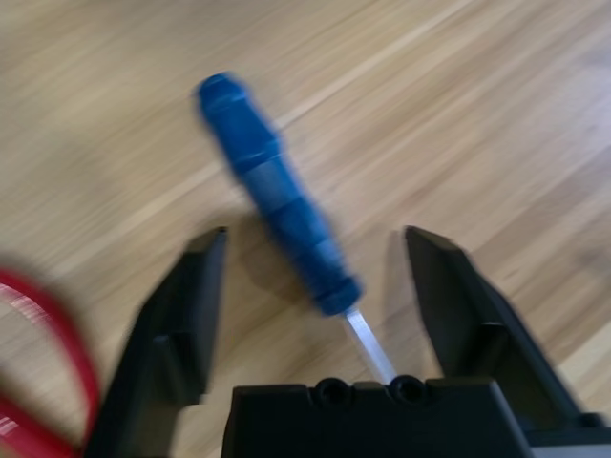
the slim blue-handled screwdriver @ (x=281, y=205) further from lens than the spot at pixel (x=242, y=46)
No

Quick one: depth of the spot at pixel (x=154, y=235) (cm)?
That's 12.6cm.

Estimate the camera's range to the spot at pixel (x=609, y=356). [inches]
Roughly 5.6in from the viewpoint.

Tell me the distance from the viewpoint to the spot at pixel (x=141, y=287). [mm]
The spot at pixel (x=141, y=287) sits about 125mm away.

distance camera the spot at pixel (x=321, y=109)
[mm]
The spot at pixel (x=321, y=109) sits about 135mm away.

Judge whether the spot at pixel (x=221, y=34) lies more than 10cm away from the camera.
Yes

